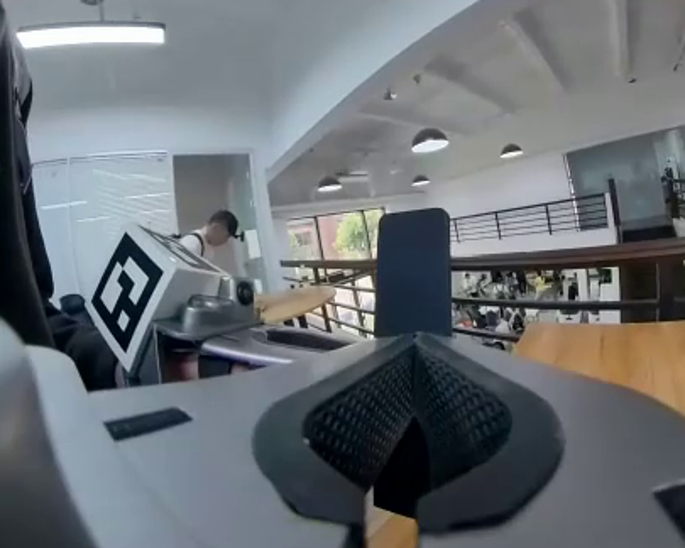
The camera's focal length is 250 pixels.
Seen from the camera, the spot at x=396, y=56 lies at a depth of 1.05 meters.
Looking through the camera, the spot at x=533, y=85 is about 3.13 meters away.
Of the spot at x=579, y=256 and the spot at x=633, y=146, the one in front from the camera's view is the spot at x=579, y=256.
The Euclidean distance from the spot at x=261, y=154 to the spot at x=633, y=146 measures 6.99 meters.
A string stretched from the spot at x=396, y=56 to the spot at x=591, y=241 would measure 5.95 meters.
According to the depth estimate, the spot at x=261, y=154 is 2.88 meters from the camera.
